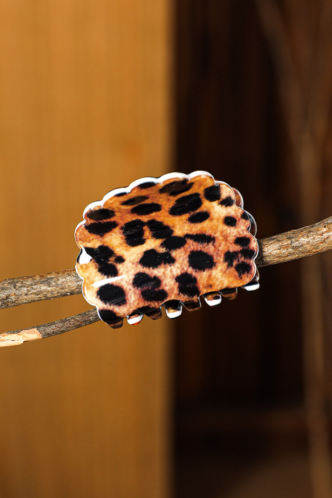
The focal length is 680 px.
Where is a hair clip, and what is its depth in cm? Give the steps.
Pixel: (165, 247)
Edges: (76, 270), (254, 225)
Size in the image = sqrt((254 - 76)^2 + (270 - 225)^2) = 184 px
Real size: about 7.9 cm
Depth = focal length * real size / size in the image = 680 * 7.9 / 184 = 29.2 cm
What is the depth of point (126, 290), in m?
0.294
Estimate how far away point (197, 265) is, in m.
0.295
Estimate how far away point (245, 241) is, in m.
0.301
